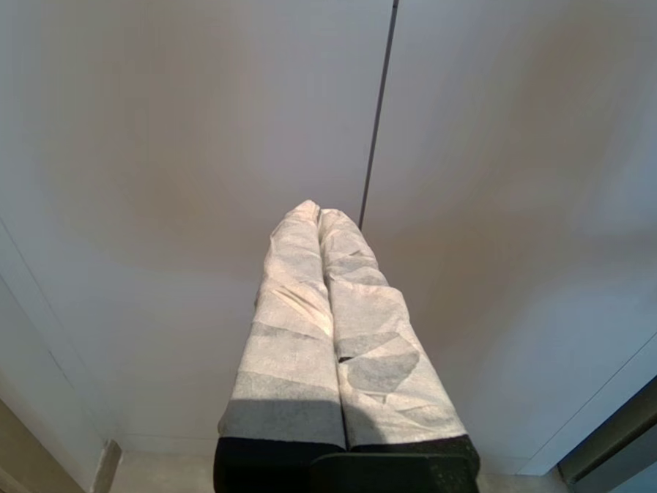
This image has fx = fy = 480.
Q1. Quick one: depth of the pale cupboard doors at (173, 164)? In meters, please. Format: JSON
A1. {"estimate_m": 0.476}

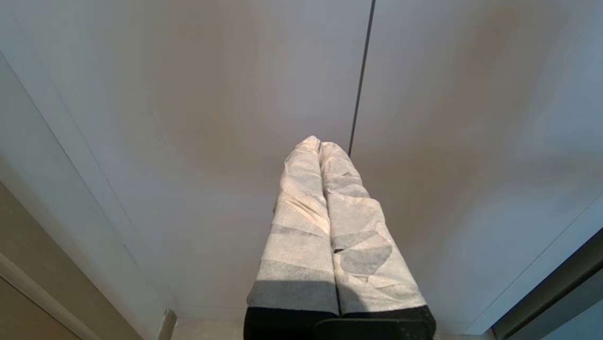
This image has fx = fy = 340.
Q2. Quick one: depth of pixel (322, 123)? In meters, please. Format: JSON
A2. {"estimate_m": 0.483}

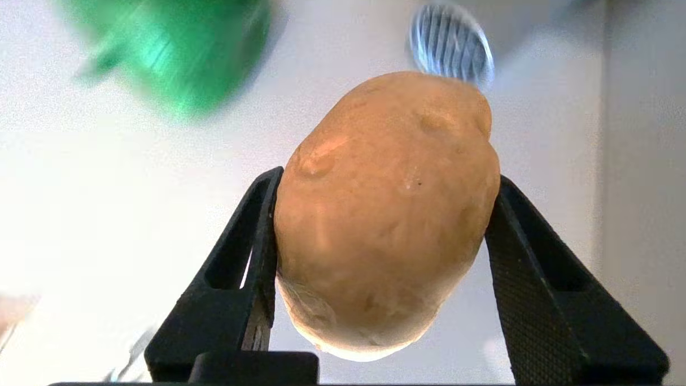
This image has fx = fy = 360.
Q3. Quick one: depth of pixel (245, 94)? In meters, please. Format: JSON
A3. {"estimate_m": 0.218}

